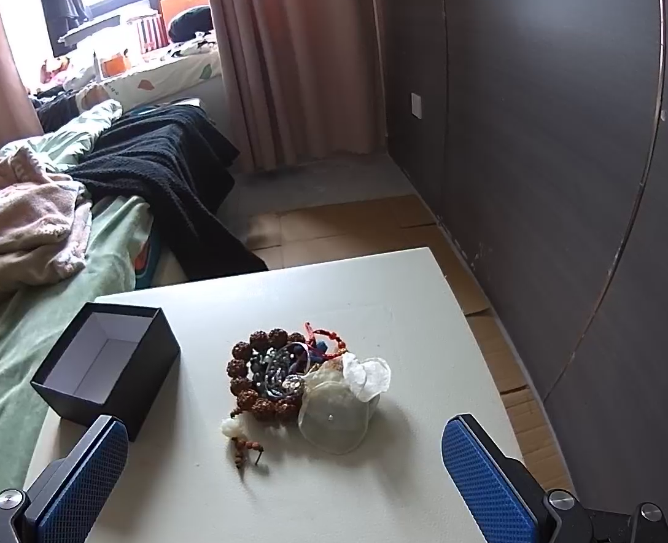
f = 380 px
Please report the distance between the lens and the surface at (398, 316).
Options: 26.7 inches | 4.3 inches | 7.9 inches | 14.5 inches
14.5 inches
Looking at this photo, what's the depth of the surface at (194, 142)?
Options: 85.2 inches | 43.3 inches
43.3 inches
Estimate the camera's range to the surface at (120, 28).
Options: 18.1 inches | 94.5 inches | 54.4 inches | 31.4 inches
54.4 inches
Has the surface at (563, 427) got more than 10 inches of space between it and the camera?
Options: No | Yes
Yes
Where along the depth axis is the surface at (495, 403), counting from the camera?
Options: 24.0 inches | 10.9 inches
10.9 inches
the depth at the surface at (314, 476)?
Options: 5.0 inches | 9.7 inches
9.7 inches
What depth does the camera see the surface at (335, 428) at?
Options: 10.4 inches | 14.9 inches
10.4 inches
